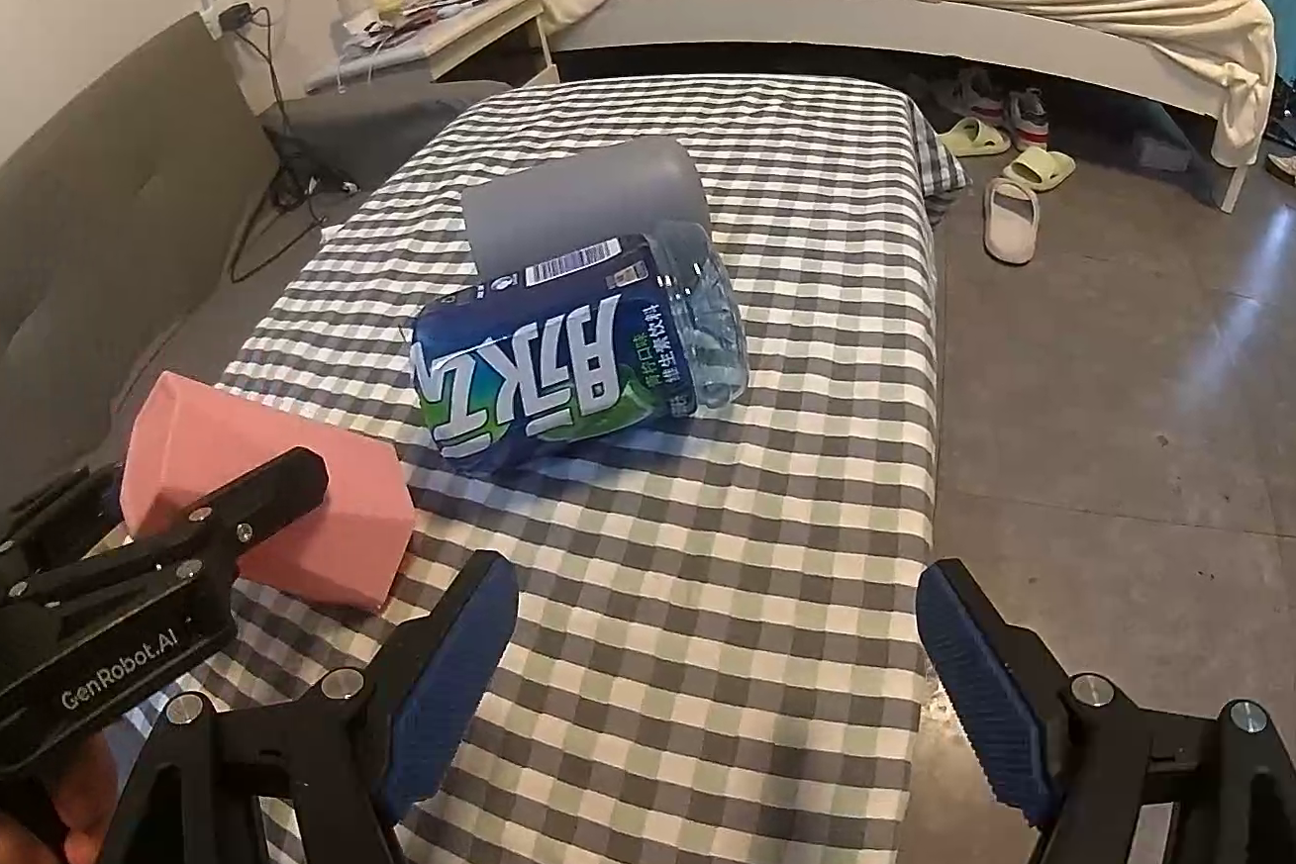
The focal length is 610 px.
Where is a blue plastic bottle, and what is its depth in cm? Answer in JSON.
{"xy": [618, 334], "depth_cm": 19.0}
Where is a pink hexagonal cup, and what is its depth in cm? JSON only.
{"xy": [194, 435], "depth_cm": 12.8}
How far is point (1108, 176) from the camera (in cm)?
126.3
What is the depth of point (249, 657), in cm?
17.6
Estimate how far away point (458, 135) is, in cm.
45.4
